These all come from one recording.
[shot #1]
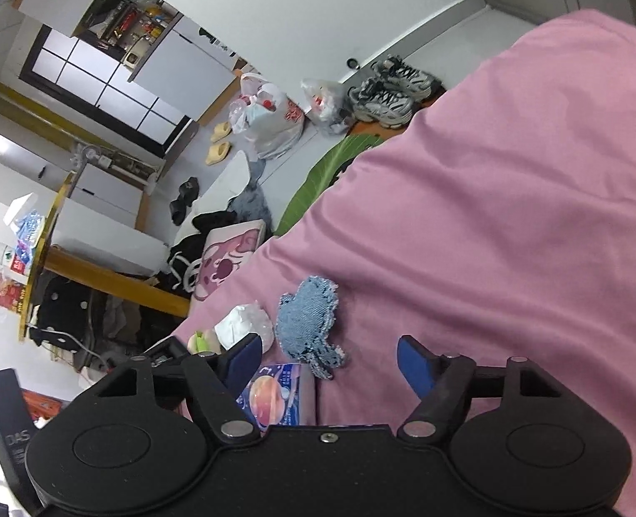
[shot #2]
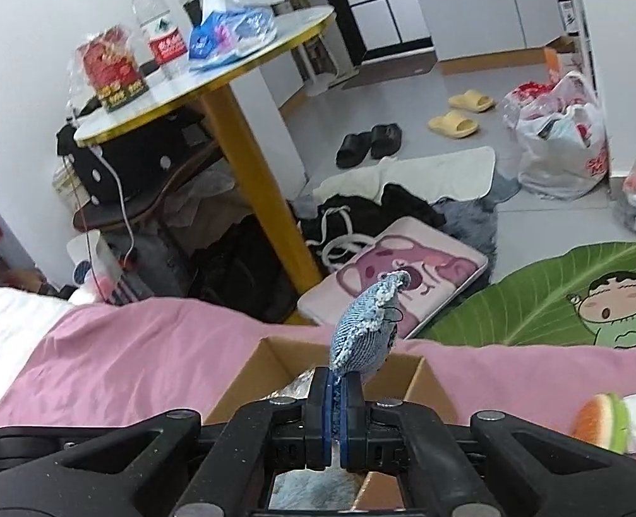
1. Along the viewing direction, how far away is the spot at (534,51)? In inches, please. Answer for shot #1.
5.7 in
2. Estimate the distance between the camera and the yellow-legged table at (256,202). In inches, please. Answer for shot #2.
39.6 in
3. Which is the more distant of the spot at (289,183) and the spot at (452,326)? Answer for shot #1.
the spot at (289,183)
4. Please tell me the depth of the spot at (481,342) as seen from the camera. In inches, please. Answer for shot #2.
36.4 in
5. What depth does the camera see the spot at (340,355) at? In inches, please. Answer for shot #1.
6.9 in
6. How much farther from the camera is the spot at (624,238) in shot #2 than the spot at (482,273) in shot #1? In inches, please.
32.5 in
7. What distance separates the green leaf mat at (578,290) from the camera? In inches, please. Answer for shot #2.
36.0 in
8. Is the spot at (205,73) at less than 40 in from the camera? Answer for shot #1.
no
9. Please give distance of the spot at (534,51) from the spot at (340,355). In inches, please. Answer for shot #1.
10.0 in
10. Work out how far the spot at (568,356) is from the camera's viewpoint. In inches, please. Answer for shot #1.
3.8 in
